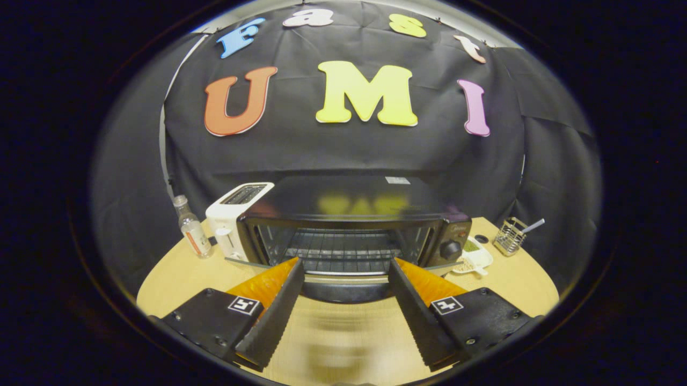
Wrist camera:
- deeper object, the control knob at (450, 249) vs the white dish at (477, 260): The white dish
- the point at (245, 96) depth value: 43.3 centimeters
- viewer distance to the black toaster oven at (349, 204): 24.7 centimeters
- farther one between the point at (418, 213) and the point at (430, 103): The point at (430, 103)
